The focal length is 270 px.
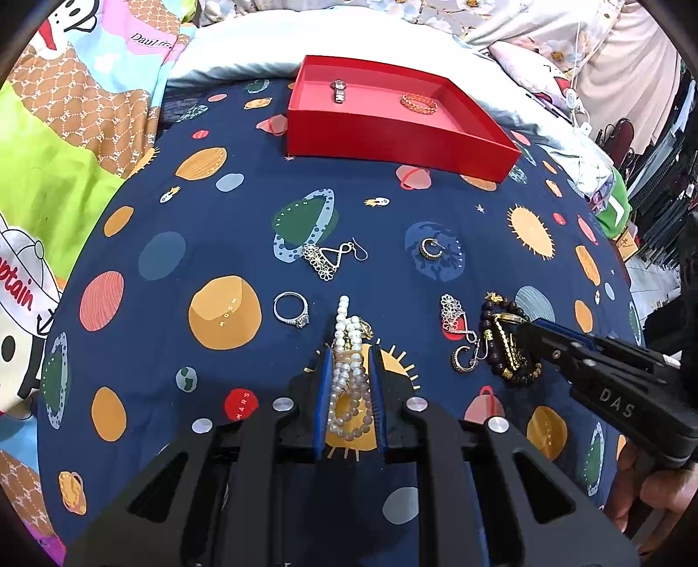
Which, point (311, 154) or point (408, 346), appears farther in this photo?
point (311, 154)

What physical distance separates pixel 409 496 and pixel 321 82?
1.600 feet

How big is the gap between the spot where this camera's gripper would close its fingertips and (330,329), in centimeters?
2.6

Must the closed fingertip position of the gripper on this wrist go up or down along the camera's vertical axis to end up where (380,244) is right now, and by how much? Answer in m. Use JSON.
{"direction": "up", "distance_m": 0.063}

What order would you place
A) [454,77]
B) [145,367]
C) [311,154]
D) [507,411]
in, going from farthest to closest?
[454,77]
[311,154]
[507,411]
[145,367]

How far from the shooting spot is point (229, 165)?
0.210 meters

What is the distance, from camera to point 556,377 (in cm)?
15.7

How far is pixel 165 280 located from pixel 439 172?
258mm

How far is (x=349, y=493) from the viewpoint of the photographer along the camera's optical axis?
108mm

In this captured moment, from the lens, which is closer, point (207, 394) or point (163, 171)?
point (207, 394)

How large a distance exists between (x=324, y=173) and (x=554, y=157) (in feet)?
1.885

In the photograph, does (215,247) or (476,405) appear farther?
(215,247)

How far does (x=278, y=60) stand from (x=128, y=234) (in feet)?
1.141

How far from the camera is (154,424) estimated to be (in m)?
0.105

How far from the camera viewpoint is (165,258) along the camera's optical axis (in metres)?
0.156

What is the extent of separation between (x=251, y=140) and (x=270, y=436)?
0.264 m

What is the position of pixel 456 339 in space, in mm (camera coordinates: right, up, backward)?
(70, -36, -162)

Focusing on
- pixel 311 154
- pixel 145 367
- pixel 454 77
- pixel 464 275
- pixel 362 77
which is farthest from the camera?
pixel 454 77

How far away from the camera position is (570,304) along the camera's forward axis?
19.5cm

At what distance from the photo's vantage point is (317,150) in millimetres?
220

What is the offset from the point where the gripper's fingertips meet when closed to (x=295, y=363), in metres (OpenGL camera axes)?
(-0.029, -0.009, -0.010)

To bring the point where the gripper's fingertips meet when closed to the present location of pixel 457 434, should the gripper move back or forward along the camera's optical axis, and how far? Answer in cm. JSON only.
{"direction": "back", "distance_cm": 6.7}

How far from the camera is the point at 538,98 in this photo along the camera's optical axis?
2.123 ft

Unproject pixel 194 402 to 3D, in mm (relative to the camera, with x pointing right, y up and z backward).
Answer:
(-84, -65, -118)

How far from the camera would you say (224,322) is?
0.144 m

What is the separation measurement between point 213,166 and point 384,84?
12.43 inches

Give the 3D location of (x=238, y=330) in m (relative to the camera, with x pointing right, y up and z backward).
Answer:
(-0.063, -0.027, -0.143)
